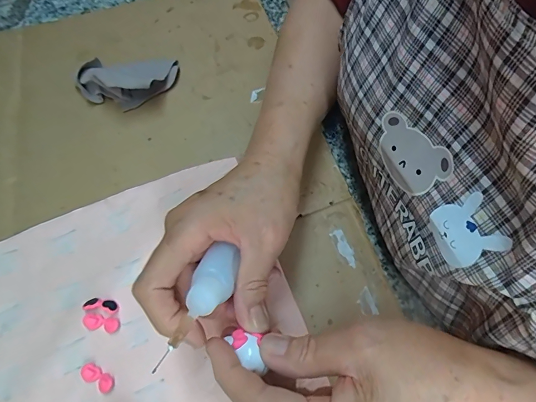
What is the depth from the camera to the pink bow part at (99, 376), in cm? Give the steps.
Edges: (81, 367), (113, 389)
Actual span across the line of sight ≈ 2.5 cm
Span in the image = sqrt((113 - 81)^2 + (389 - 367)^2) = 39 px
Focal length ≈ 350 px
Depth = focal length * actual span / span in the image = 350 * 2.5 / 39 = 22.4 cm
